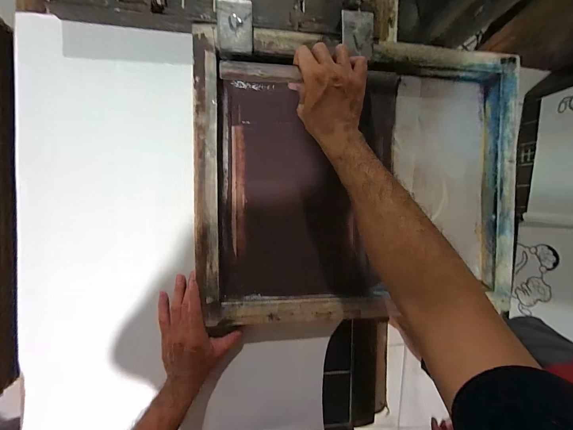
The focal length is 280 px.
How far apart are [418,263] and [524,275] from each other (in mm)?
1390

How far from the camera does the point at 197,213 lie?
43.2 cm

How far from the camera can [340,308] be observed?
0.472 metres

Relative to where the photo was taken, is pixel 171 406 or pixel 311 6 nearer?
pixel 171 406

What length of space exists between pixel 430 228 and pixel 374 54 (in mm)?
324

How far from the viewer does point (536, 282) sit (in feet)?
3.961

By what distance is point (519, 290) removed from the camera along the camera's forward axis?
127.1 centimetres

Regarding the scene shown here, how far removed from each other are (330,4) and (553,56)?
4.277ft

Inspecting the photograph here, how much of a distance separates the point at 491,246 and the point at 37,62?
2.675 feet

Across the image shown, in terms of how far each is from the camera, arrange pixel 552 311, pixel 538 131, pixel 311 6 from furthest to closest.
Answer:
1. pixel 538 131
2. pixel 552 311
3. pixel 311 6

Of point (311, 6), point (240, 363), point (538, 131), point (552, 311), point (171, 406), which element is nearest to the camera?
point (171, 406)

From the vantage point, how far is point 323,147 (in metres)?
0.368

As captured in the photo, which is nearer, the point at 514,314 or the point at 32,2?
the point at 32,2

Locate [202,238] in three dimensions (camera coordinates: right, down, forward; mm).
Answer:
(-133, 37, 435)

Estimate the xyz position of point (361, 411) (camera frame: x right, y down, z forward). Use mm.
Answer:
(140, 369, 517)

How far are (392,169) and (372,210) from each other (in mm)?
220

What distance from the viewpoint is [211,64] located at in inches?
16.74

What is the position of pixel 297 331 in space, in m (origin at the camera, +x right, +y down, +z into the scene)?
(0.019, 0.203, 0.483)

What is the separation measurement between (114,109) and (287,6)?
364 millimetres

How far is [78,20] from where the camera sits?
431mm

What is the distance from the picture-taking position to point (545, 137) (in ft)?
3.946

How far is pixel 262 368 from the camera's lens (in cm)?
61.1

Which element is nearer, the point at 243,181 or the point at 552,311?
the point at 243,181
